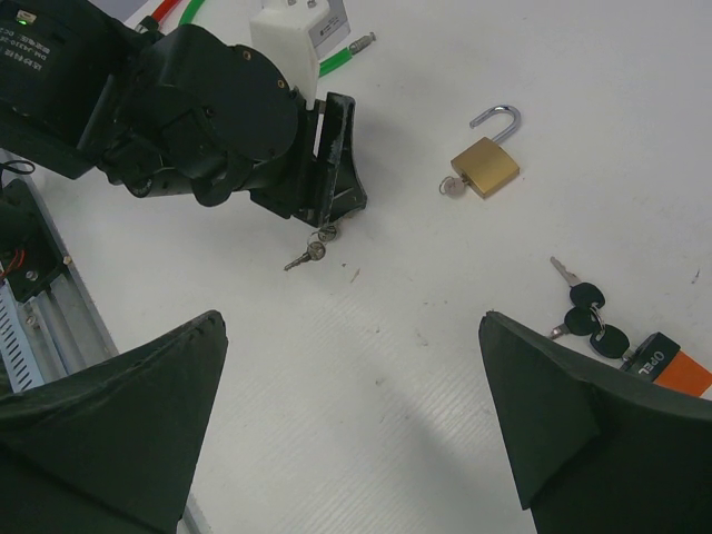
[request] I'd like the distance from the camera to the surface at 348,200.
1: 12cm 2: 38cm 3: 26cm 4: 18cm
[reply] 2
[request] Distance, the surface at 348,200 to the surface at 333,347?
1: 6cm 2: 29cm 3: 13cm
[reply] 3
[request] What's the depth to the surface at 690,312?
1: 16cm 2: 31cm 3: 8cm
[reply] 2
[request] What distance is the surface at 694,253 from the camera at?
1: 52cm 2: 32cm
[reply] 2
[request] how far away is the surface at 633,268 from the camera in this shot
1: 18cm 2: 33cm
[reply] 2
